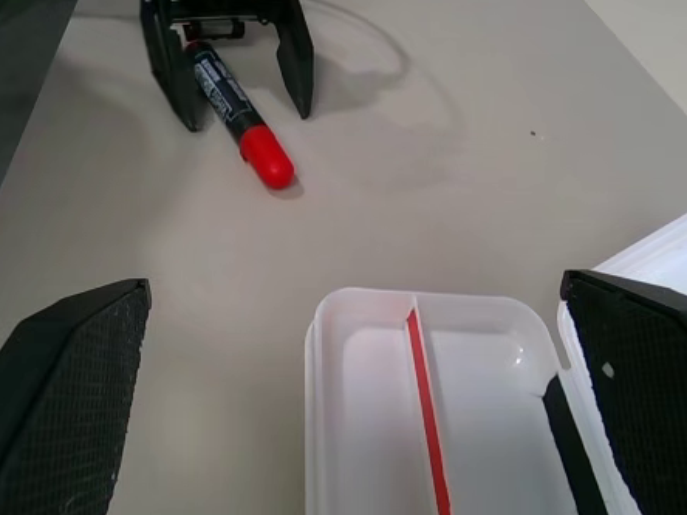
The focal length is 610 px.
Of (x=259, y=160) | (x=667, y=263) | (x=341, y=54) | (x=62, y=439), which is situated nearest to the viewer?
(x=62, y=439)

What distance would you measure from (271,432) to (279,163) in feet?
0.437

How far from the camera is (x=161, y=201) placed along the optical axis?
27.8 cm

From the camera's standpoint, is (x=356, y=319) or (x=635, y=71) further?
(x=635, y=71)

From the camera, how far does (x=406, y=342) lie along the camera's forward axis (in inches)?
9.19

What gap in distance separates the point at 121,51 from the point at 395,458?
0.950 feet

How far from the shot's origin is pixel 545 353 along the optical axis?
0.236 meters

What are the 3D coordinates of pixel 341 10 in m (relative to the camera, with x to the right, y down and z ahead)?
(-0.002, -0.178, 0.434)

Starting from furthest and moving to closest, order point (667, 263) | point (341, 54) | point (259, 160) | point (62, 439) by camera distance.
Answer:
point (341, 54) → point (259, 160) → point (667, 263) → point (62, 439)

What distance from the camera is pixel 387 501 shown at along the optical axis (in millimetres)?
192

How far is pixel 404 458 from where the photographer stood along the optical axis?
0.664 feet

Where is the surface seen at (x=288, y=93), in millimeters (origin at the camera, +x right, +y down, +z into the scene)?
(-32, -95, 351)

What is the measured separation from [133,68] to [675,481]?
0.345 m

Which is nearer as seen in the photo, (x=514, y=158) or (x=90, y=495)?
(x=90, y=495)

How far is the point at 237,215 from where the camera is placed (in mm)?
278

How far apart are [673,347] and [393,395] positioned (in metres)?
0.149

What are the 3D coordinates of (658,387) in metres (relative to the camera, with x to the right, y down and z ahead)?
(0.040, 0.016, 0.079)

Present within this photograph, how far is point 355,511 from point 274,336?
7.2 centimetres

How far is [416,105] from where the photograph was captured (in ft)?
1.175

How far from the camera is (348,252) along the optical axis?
271 millimetres

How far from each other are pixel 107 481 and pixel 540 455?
0.544 ft

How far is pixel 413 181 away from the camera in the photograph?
0.309 m
